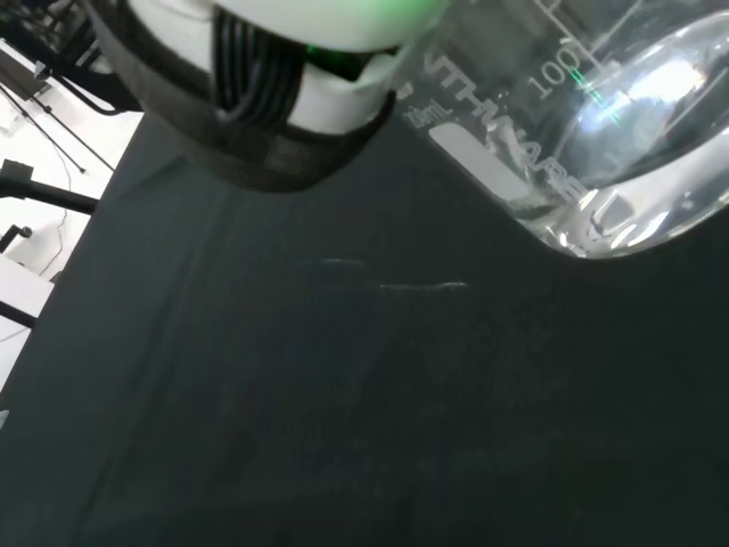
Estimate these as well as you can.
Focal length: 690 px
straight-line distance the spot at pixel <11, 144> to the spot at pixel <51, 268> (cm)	133.8
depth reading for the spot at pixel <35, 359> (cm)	61.3
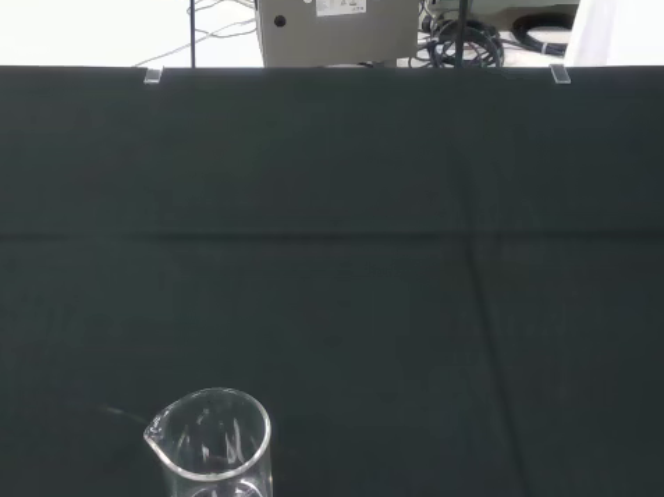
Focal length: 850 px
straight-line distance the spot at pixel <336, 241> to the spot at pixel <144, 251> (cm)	17.7
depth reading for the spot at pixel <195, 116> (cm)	97.9
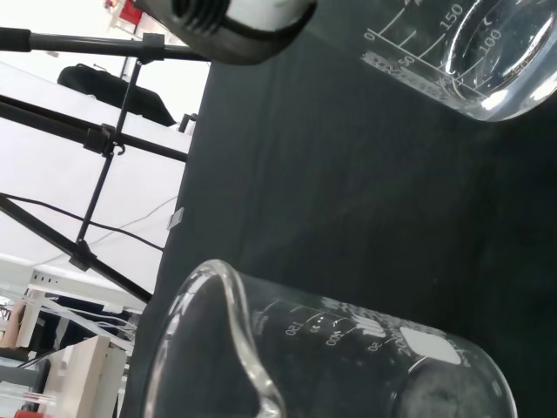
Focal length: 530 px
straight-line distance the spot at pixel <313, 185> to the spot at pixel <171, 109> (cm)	421.2
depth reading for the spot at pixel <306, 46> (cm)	42.8
